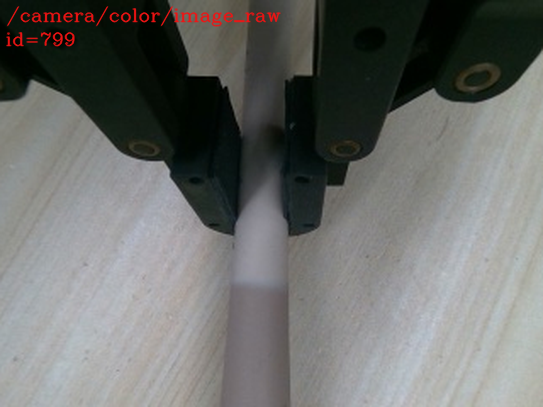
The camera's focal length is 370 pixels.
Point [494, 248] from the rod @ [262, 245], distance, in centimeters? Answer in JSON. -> {"answer_cm": 8.2}
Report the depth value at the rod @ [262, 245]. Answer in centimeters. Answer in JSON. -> {"answer_cm": 8.8}
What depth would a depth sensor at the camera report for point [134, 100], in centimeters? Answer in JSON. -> {"answer_cm": 6.3}
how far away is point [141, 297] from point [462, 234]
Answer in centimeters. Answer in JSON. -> {"answer_cm": 10.6}
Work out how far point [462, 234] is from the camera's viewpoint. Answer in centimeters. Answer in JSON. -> {"answer_cm": 11.8}
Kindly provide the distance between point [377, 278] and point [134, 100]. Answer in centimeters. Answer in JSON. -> {"answer_cm": 9.0}
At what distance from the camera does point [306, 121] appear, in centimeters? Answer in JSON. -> {"answer_cm": 8.2}
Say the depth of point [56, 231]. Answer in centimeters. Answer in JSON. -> {"answer_cm": 12.2}
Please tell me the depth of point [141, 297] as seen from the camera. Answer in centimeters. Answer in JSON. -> {"answer_cm": 11.9}
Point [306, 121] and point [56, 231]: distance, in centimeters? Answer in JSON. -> {"answer_cm": 9.1}
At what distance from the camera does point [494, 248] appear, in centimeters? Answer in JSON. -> {"answer_cm": 11.7}
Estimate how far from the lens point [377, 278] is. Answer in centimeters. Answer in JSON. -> {"answer_cm": 11.8}
